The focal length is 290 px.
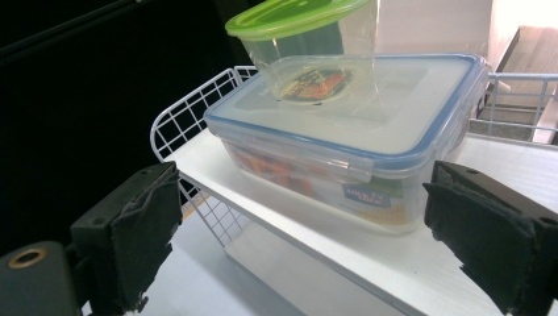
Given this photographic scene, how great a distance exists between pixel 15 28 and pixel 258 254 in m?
0.988

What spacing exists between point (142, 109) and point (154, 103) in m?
0.054

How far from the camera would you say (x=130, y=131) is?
3.688 feet

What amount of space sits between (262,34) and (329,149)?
0.077m

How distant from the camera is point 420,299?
0.487ft

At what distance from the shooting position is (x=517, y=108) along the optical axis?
1361mm

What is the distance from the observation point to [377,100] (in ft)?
0.609

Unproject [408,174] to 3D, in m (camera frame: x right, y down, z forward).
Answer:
(0.065, 0.008, 0.142)

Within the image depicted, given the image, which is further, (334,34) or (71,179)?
(71,179)

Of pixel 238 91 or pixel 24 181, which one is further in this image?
pixel 24 181

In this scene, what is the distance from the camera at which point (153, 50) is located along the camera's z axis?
1116 mm

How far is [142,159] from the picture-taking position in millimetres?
1170

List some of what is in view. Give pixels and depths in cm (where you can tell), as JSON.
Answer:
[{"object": "blue-rimmed lid", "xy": [342, 138], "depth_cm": 16.5}, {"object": "white wire rack", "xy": [191, 109]}, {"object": "green lid", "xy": [292, 15]}]

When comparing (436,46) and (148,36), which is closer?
(148,36)

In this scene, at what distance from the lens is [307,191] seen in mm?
217

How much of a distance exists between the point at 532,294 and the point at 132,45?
1250mm

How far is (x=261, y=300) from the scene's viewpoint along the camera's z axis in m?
0.390

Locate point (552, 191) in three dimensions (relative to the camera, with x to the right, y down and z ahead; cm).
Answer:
(16.8, 2.1, 17.5)
